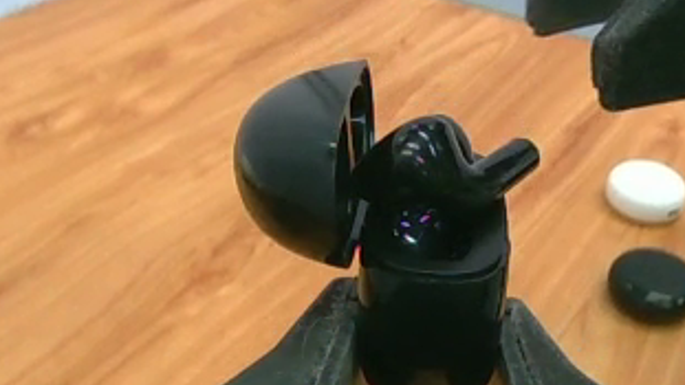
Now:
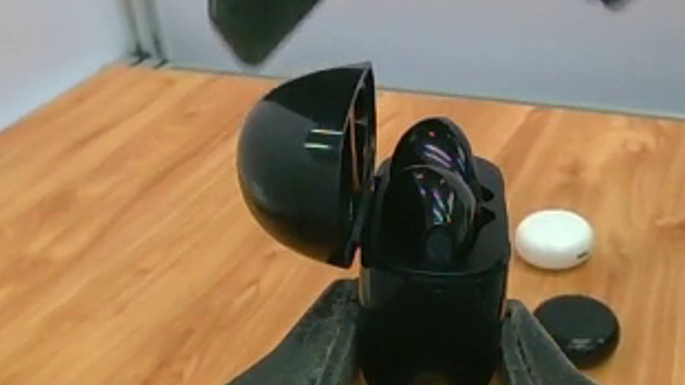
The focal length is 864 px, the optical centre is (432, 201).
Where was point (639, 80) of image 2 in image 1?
out of view
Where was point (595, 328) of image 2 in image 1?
[676, 287]
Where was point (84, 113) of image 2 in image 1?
out of view
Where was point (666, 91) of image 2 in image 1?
out of view
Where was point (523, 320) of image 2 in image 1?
on the gripper
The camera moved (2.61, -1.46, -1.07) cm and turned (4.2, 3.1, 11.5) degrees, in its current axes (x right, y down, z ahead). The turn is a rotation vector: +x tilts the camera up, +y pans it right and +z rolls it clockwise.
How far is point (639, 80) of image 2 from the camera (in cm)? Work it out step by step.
Same point in image 1: out of view, so can't triangulate
Depth: about 80.0 cm
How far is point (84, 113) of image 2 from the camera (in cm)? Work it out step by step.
Same point in image 1: out of view, so can't triangulate
Depth: about 78.8 cm
